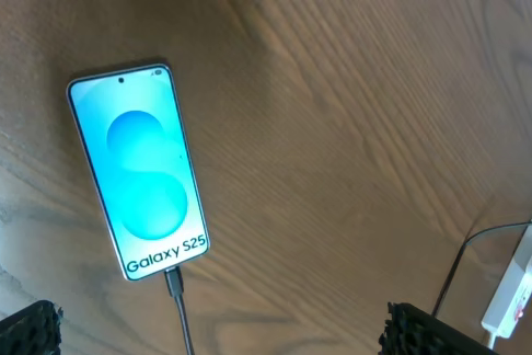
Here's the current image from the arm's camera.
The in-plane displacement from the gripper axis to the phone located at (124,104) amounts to 6.4 centimeters left and 2.4 centimeters up.
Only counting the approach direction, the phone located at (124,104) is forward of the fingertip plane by 16.7 centimeters.
